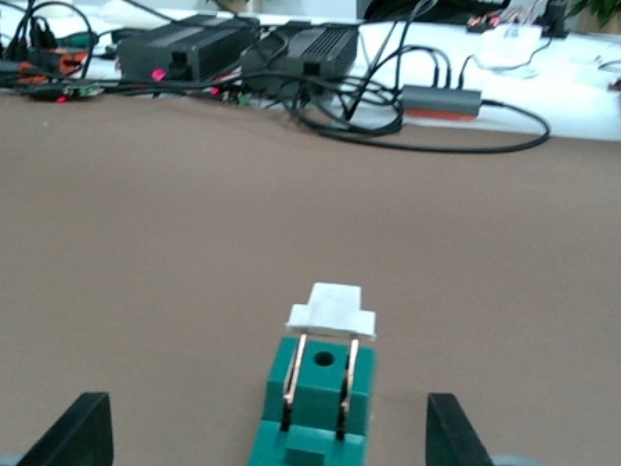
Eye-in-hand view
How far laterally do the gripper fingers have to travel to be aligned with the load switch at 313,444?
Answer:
From here, 1.0 centimeters to the right.
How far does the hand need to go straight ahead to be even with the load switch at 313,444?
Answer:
3.2 centimeters more.
